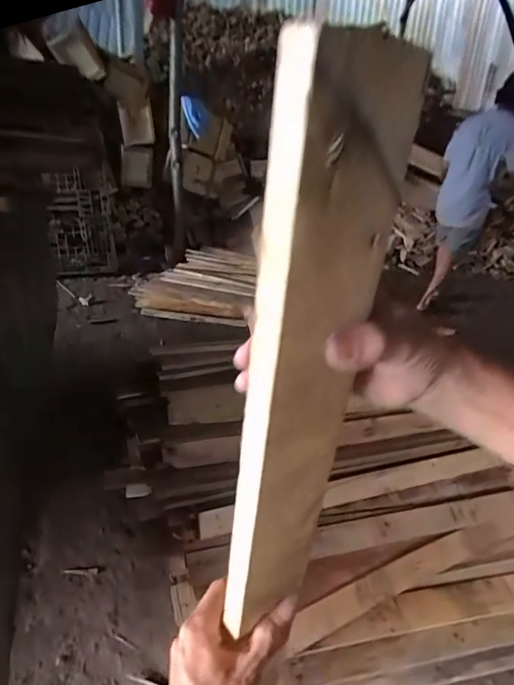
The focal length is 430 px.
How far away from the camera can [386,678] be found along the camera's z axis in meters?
1.117

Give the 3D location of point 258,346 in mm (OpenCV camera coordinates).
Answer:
(1, 2, 211)

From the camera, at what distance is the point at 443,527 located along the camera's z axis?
1323 mm

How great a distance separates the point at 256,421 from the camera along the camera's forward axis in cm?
23.9

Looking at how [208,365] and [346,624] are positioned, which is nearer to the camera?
[346,624]

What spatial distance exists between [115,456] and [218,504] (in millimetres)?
850

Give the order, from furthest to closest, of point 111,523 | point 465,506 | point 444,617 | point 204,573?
1. point 111,523
2. point 465,506
3. point 444,617
4. point 204,573

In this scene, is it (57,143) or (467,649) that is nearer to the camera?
(467,649)

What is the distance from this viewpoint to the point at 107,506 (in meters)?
1.584

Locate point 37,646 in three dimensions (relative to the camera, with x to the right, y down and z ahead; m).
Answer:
(-0.611, 0.843, 1.196)

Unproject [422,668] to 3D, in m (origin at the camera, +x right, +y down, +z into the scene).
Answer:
(0.444, 0.871, 1.152)

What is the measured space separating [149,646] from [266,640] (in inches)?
41.37

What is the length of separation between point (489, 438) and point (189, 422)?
1.004 m

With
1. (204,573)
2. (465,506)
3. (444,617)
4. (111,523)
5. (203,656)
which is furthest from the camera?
(111,523)

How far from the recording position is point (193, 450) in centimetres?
126.4

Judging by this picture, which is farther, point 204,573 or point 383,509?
point 383,509

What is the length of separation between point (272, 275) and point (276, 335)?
0.028m

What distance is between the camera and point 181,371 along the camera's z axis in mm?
1337

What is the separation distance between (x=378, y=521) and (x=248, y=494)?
1181mm

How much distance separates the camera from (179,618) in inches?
45.63

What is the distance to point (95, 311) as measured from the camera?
2.754 metres

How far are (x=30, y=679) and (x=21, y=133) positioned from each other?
1.647m

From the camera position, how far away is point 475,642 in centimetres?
120.7
